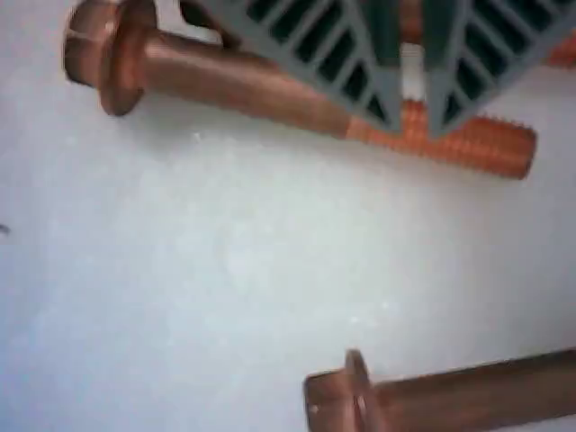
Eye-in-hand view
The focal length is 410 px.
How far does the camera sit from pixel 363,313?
~6.5 inches
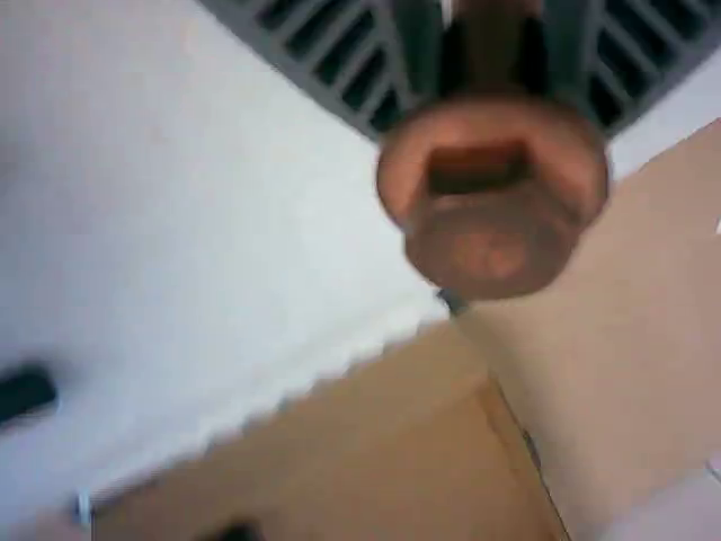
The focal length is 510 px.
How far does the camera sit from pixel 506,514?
~12.0 inches
